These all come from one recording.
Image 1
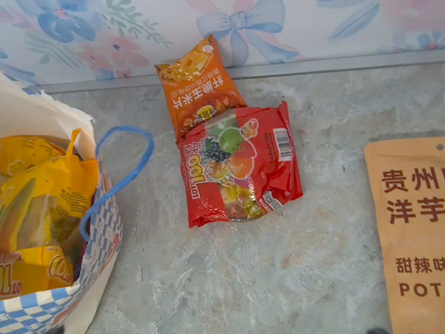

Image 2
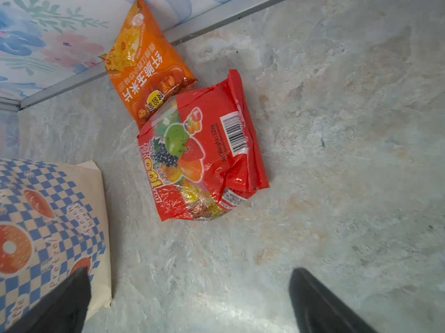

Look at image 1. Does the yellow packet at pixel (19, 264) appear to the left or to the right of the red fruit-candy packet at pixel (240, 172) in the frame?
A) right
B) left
B) left

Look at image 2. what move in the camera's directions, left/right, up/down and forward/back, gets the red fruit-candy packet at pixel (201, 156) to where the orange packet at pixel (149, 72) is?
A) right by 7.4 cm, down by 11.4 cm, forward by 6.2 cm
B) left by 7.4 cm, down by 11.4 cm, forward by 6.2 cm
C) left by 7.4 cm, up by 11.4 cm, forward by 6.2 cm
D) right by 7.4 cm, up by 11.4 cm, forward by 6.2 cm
C) left by 7.4 cm, up by 11.4 cm, forward by 6.2 cm

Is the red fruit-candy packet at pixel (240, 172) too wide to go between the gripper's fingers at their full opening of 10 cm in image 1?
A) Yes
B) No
A) Yes

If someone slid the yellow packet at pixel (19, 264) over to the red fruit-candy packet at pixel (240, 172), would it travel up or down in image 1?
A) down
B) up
B) up

